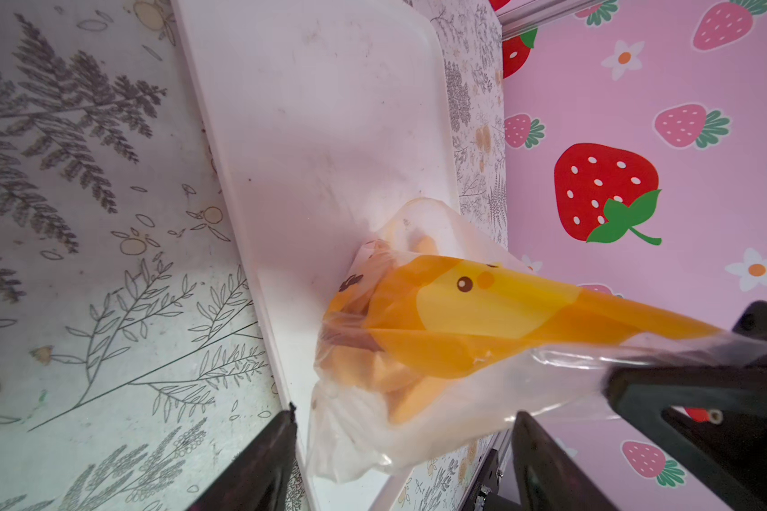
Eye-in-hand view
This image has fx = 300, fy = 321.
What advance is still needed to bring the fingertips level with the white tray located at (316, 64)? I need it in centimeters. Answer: 16.8 cm
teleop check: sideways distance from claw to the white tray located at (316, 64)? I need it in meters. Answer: 0.059 m left
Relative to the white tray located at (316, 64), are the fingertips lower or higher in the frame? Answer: lower
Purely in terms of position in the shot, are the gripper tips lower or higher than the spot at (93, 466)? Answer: higher
